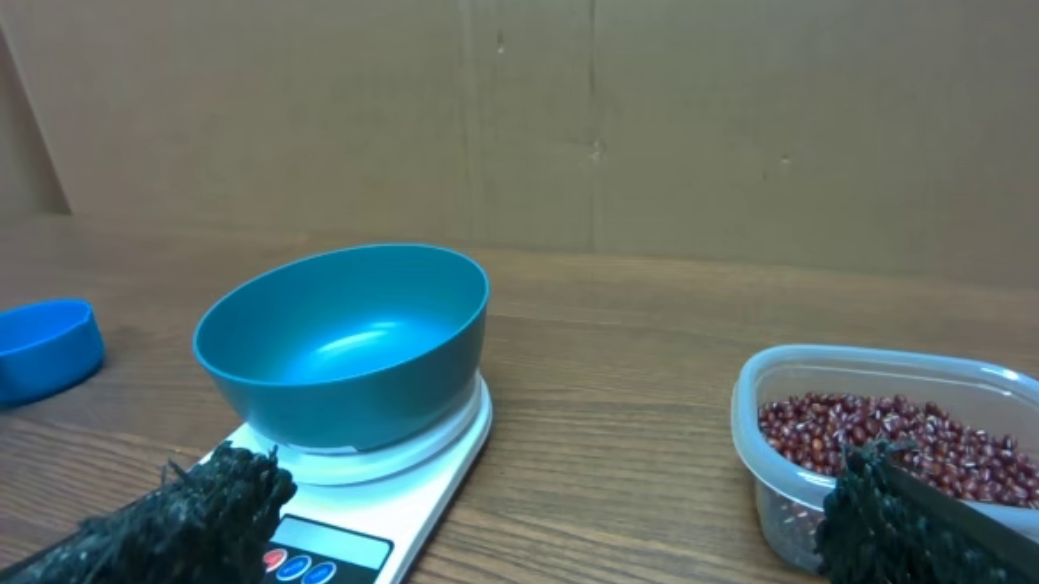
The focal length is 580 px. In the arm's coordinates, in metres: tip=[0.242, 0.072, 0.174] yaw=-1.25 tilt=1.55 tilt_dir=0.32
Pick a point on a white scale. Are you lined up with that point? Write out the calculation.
White scale: at (361, 514)
Going straight down, the gripper lands: below the picture
Gap right in the picture ≈ -0.112 m
Gap up in the picture ≈ 0.143 m
Picture right, in the arm's axes = (cos(yaw), sin(yaw)) = (cos(-1.25), sin(-1.25)) = (0.315, -0.949)
Picture up, in the arm's axes = (-sin(yaw), cos(yaw)) = (0.949, 0.315)
Move = gap right × picture right + gap up × picture up = -0.112 × (0.315, -0.949) + 0.143 × (0.949, 0.315) = (0.100, 0.151) m
New position = tip + move = (0.242, 0.072) + (0.100, 0.151) = (0.342, 0.223) m
Length of the move = √(0.100² + 0.151²) = 0.181 m
Lined up (within 0.02 m)? 0.181 ≥ 0.02, so no
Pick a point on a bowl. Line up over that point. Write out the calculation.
Bowl: at (338, 344)
Going straight down, the gripper lands: below the picture
Gap right in the picture ≈ -0.166 m
Gap up in the picture ≈ 0.272 m
Picture right, in the arm's axes = (cos(yaw), sin(yaw)) = (cos(-1.25), sin(-1.25)) = (0.315, -0.949)
Picture up, in the arm's axes = (-sin(yaw), cos(yaw)) = (0.949, 0.315)
Move = gap right × picture right + gap up × picture up = -0.166 × (0.315, -0.949) + 0.272 × (0.949, 0.315) = (0.206, 0.243) m
New position = tip + move = (0.242, 0.072) + (0.206, 0.243) = (0.448, 0.315) m
Length of the move = √(0.206² + 0.243²) = 0.319 m
Lined up already (within 0.02 m)? 0.319 ≥ 0.02, so no
